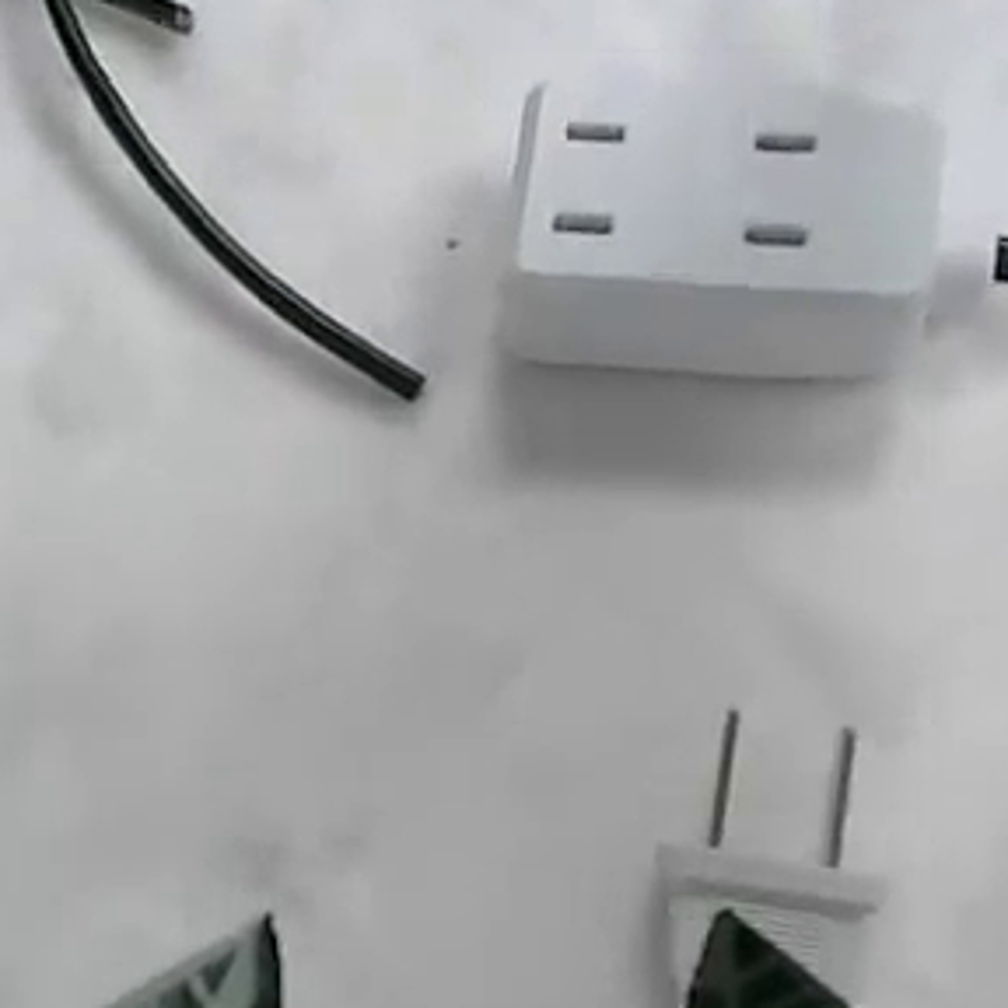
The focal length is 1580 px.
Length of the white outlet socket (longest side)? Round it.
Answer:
5 cm
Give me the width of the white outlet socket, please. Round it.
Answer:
3 cm
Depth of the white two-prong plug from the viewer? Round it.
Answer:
17 cm
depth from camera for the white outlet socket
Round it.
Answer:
18 cm
